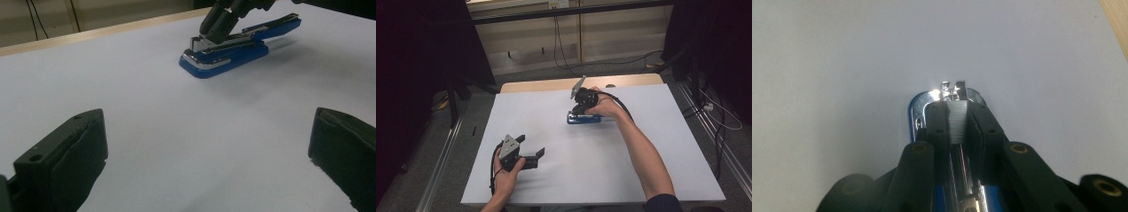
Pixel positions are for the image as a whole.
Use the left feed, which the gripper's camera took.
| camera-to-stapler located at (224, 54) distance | 293 millimetres |
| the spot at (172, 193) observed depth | 160 millimetres |
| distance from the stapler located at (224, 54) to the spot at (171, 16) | 290 millimetres |
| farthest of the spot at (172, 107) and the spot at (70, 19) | the spot at (70, 19) |
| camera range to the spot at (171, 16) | 528 millimetres |
